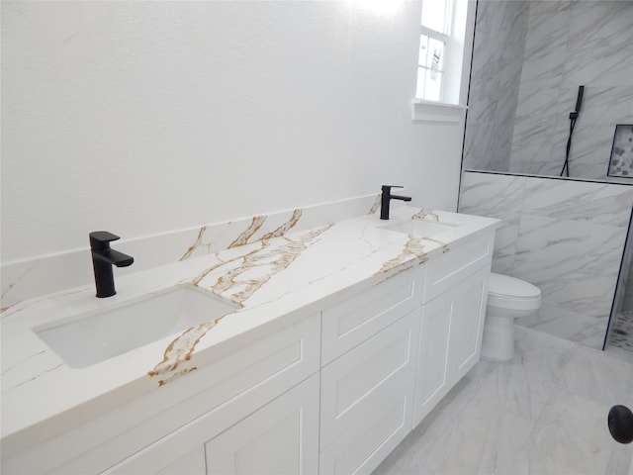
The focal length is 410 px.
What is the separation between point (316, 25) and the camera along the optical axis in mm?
1611

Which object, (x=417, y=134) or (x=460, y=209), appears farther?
(x=460, y=209)

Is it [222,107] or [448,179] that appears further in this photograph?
[448,179]

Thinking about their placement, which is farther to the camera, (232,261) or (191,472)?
(232,261)

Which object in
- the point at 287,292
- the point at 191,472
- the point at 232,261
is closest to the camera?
the point at 191,472

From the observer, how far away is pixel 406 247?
5.03ft

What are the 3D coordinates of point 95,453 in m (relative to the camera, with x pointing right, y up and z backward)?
(-0.37, -0.37, -0.70)

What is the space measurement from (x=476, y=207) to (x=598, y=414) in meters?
1.43

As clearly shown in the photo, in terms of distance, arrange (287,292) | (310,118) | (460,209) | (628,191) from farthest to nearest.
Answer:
(460,209) → (628,191) → (310,118) → (287,292)

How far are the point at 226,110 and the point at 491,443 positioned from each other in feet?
5.72

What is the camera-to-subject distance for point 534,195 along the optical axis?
8.75 feet

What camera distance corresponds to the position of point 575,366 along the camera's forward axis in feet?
7.88

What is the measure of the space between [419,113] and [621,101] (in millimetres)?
1888

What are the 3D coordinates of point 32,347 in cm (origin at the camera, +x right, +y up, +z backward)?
(-57, -22, -82)

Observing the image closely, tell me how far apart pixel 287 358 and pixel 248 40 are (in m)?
1.05

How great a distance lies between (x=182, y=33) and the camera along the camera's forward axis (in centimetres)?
122

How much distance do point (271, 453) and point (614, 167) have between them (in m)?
3.36

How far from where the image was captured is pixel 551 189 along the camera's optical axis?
2.60m

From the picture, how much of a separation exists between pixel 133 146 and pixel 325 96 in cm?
86

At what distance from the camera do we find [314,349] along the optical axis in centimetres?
110

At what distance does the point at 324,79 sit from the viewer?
1698 millimetres

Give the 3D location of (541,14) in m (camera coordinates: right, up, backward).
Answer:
(1.78, 1.76, -3.25)

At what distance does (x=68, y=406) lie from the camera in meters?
0.64
